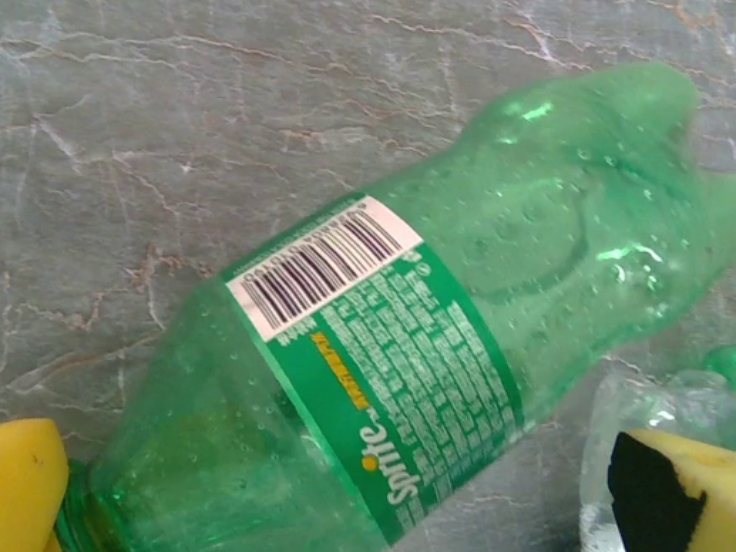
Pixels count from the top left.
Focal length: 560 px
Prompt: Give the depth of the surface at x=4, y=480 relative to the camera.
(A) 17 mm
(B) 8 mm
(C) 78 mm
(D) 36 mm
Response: C

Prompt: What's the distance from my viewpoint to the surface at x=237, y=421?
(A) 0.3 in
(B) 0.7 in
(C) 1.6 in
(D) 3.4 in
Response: D

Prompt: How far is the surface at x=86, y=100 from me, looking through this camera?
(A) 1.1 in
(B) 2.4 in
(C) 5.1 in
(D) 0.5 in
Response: C

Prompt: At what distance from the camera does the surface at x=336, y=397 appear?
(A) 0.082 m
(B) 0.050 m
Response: A

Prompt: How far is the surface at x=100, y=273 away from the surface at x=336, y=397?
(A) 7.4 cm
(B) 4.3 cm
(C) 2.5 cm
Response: A

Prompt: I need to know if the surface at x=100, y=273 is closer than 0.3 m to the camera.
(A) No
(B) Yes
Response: B

